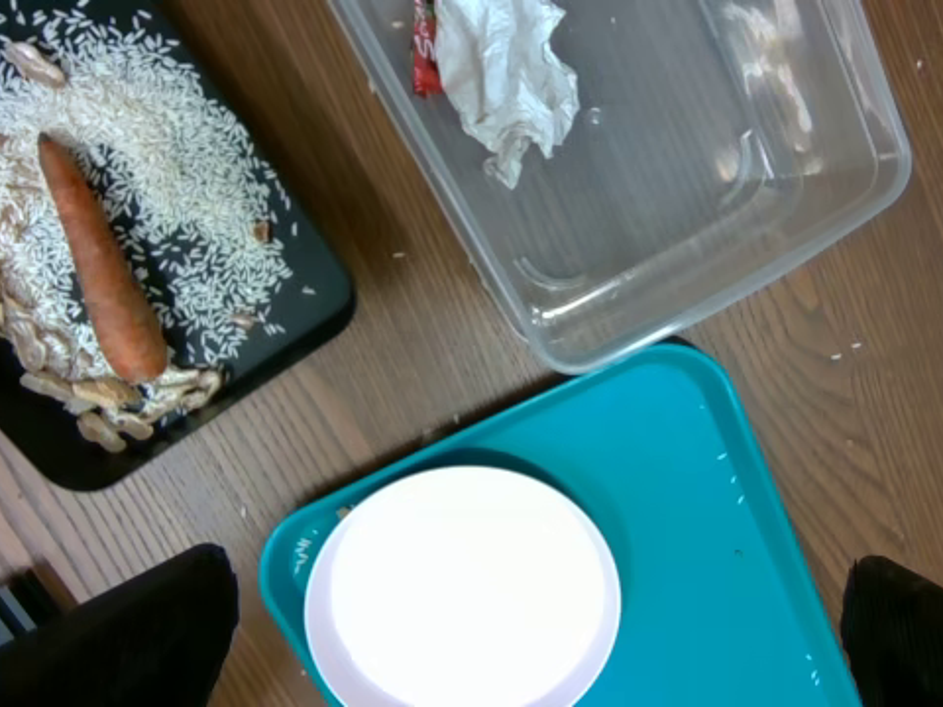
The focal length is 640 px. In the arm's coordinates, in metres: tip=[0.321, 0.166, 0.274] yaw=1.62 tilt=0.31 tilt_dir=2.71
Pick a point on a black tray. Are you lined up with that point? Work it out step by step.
Black tray: at (32, 419)
Going straight down, the gripper lands at: (470, 329)
Gap right in the image ≈ -0.229 m
Gap up in the image ≈ -0.045 m
Image right, in the arm's axes = (cos(yaw), sin(yaw)) = (cos(1.62), sin(1.62)) = (-0.049, 0.999)
Image up, in the arm's axes = (-sin(yaw), cos(yaw)) = (-0.999, -0.049)
Move = gap right × image right + gap up × image up = -0.229 × (-0.049, 0.999) + (-0.045) × (-0.999, -0.049) = (0.056, -0.227) m
New position = tip + move = (0.321, 0.166) + (0.056, -0.227) = (0.377, -0.061) m
Distance to move = √(0.056² + (-0.227)²) = 0.234 m
Lined up (within 0.02 m)? 0.234 ≥ 0.02, so no
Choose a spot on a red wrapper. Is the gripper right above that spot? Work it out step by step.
Red wrapper: at (429, 87)
Going straight down, the gripper lands at: (470, 329)
Gap right in the image ≈ -0.020 m
Gap up in the image ≈ 0.126 m
Image right, in the arm's axes = (cos(yaw), sin(yaw)) = (cos(1.62), sin(1.62)) = (-0.049, 0.999)
Image up, in the arm's axes = (-sin(yaw), cos(yaw)) = (-0.999, -0.049)
Move = gap right × image right + gap up × image up = -0.020 × (-0.049, 0.999) + 0.126 × (-0.999, -0.049) = (-0.125, -0.026) m
New position = tip + move = (0.321, 0.166) + (-0.125, -0.026) = (0.196, 0.140) m
Distance to move = √((-0.125)² + (-0.026)²) = 0.128 m
Lined up (within 0.02 m)? 0.128 ≥ 0.02, so no
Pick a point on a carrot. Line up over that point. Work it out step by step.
Carrot: at (118, 311)
Going straight down, the gripper lands at: (470, 329)
Gap right in the image ≈ -0.172 m
Gap up in the image ≈ 0.015 m
Image right, in the arm's axes = (cos(yaw), sin(yaw)) = (cos(1.62), sin(1.62)) = (-0.049, 0.999)
Image up, in the arm's axes = (-sin(yaw), cos(yaw)) = (-0.999, -0.049)
Move = gap right × image right + gap up × image up = -0.172 × (-0.049, 0.999) + 0.015 × (-0.999, -0.049) = (-0.007, -0.173) m
New position = tip + move = (0.321, 0.166) + (-0.007, -0.173) = (0.314, -0.007) m
Distance to move = √((-0.007)² + (-0.173)²) = 0.173 m
Lined up already (within 0.02 m)? 0.173 ≥ 0.02, so no
